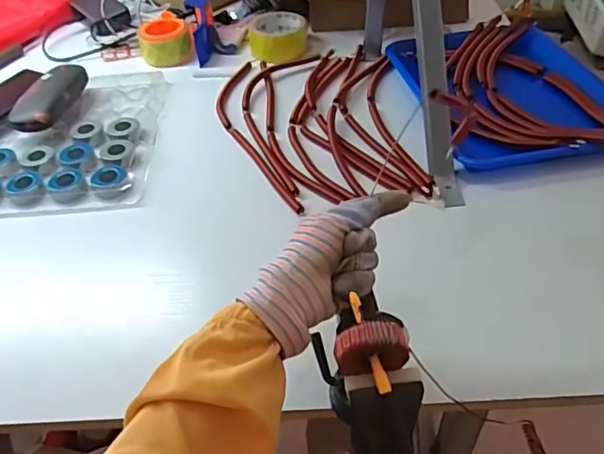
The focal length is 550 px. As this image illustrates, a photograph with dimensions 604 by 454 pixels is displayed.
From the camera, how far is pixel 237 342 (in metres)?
0.371

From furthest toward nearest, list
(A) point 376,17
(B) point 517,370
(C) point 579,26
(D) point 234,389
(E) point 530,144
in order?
(C) point 579,26, (A) point 376,17, (E) point 530,144, (B) point 517,370, (D) point 234,389

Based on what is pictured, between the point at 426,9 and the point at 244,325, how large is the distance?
438 millimetres

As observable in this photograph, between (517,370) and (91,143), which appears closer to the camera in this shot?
(517,370)

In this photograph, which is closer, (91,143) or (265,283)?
(265,283)

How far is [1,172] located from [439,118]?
54.6 cm

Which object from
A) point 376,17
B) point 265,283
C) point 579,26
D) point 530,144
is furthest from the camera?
point 579,26

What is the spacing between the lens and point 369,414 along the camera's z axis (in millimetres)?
372

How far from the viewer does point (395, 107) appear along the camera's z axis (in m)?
0.776

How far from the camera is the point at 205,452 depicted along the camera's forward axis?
1.115ft

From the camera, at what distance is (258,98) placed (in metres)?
0.806

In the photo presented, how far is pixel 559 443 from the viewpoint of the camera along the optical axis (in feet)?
4.337

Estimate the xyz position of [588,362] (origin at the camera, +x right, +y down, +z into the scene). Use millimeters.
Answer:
(295, 140, 574)

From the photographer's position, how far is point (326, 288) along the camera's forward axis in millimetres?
407

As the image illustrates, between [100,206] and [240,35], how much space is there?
43.5 centimetres

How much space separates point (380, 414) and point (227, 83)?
1.989ft

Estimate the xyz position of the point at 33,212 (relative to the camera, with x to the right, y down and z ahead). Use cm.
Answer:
(-33.2, -1.8, 66.4)

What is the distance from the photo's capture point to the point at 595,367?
1.865ft

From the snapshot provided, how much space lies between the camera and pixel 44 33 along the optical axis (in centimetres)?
98.5

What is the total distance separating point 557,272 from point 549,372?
107 millimetres

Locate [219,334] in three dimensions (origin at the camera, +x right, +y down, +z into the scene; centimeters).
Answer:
(-5.7, 7.3, 37.0)

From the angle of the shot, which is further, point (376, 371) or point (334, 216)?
point (334, 216)

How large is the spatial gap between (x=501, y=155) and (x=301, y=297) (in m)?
0.391
